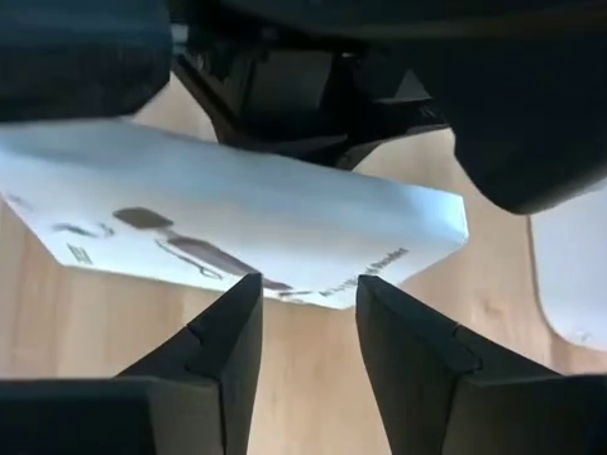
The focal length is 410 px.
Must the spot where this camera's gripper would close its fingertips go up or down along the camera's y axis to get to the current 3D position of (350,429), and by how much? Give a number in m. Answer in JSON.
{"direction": "down", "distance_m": 0.065}

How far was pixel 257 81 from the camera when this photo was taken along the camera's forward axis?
0.082 metres

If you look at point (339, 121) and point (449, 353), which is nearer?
point (449, 353)

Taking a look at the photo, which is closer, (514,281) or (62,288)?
(62,288)

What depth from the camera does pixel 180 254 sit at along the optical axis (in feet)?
0.423

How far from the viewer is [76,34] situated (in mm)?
48

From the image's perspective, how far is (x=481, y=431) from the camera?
57 millimetres

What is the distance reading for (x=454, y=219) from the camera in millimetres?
108

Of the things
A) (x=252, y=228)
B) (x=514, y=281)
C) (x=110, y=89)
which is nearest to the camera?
(x=110, y=89)

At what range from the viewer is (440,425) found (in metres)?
0.067

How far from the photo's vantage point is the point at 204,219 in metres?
0.102

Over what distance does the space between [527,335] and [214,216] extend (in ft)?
0.573

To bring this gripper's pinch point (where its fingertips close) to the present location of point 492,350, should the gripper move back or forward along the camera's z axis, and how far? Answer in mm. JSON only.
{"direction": "back", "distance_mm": 41}

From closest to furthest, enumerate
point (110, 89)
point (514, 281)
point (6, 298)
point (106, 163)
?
1. point (110, 89)
2. point (106, 163)
3. point (6, 298)
4. point (514, 281)

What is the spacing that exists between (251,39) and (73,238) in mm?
83

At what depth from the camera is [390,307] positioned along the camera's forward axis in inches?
3.37

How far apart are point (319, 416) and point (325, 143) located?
0.385 ft

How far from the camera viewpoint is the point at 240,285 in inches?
3.78

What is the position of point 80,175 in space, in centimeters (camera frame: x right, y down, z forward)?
(-4.7, -1.1, 8.4)

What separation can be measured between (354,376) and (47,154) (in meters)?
0.143

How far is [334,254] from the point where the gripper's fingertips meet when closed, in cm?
1.5

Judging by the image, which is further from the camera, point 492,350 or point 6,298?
point 6,298

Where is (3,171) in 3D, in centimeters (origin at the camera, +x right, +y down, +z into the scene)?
(-6.4, -1.2, 8.3)

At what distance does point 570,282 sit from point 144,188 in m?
0.217

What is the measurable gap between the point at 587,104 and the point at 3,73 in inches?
2.83

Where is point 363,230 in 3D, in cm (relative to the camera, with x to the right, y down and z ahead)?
(1.5, 0.1, 10.3)

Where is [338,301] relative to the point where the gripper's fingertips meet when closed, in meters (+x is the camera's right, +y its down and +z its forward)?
(0.010, 0.011, 0.059)
